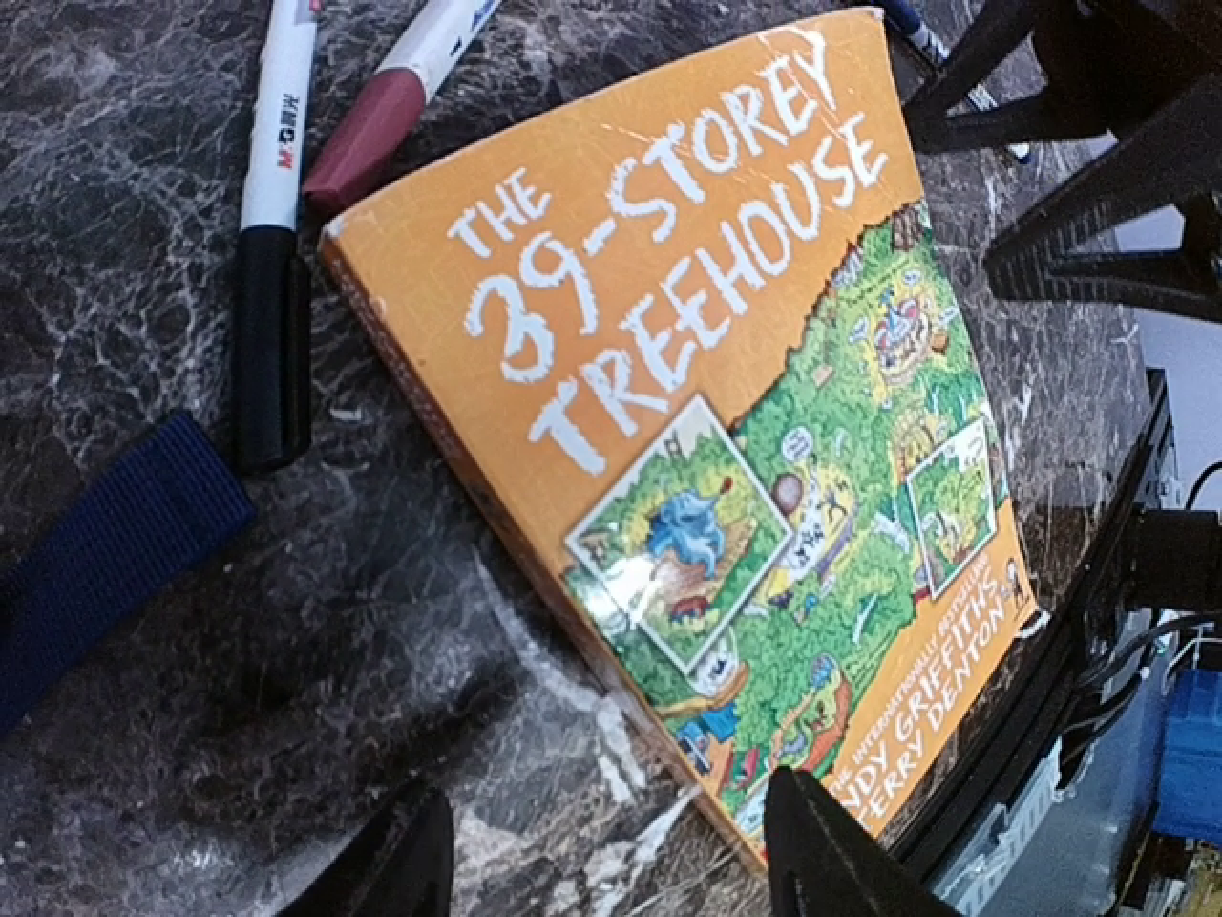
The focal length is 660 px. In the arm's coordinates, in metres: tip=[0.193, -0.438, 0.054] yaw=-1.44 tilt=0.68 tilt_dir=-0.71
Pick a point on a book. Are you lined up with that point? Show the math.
Book: pixel (663, 314)
Spot straight below the gripper: (508, 728)
Offset right in the picture ≈ 0.022 m
Offset up in the picture ≈ 0.081 m
Picture right, in the arm's axes = (cos(yaw), sin(yaw)) = (cos(-1.44), sin(-1.44)) = (0.130, -0.991)
Picture up, in the arm's axes = (-sin(yaw), cos(yaw)) = (0.991, 0.130)
Move = offset right × picture right + offset up × picture up = 0.022 × (0.130, -0.991) + 0.081 × (0.991, 0.130) = (0.083, -0.011) m
Goal = tip + move = (0.193, -0.438) + (0.083, -0.011) = (0.276, -0.449) m
Distance to move = √(0.083² + (-0.011)²) = 0.084 m
Lined up (within 0.02 m)? 0.084 ≥ 0.02, so no
